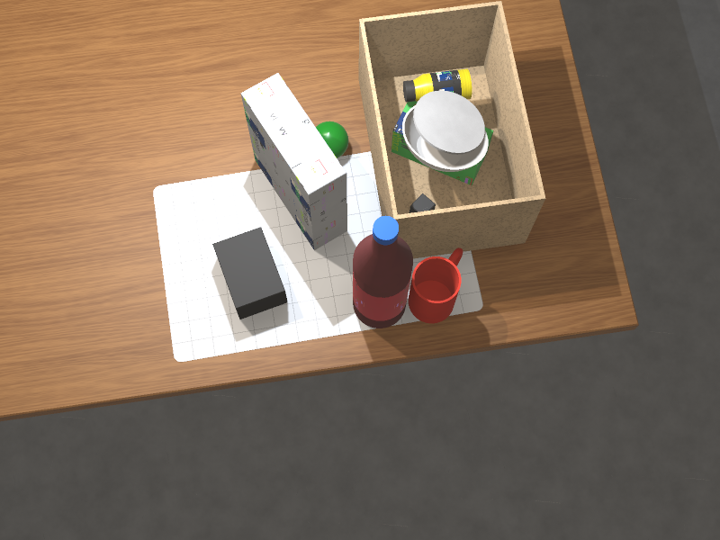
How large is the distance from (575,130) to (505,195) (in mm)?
155

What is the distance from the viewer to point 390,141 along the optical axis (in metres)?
1.548

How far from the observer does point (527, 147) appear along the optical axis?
137.6 centimetres

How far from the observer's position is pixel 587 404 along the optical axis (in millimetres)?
2094

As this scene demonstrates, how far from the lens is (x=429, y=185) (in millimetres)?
1526

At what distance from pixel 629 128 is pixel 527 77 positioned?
0.783 meters

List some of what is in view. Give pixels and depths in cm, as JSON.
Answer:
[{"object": "bottle", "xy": [382, 275], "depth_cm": 126.4}, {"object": "box", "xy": [250, 273], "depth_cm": 142.4}]

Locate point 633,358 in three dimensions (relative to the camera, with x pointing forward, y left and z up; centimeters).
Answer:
(212.5, -56.3, -18.3)

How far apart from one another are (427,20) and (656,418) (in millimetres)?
1046

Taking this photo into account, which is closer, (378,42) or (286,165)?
(286,165)

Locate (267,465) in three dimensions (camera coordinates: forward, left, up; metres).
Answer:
(2.051, 0.184, -0.390)

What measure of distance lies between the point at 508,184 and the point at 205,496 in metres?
0.927

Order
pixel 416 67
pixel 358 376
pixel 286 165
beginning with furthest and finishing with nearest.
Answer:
pixel 358 376
pixel 416 67
pixel 286 165

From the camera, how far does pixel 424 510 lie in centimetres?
202.5

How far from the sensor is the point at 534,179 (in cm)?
136.6

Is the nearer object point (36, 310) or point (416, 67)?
point (36, 310)

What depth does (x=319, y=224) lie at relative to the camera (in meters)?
1.413

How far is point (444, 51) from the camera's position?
153.2 centimetres
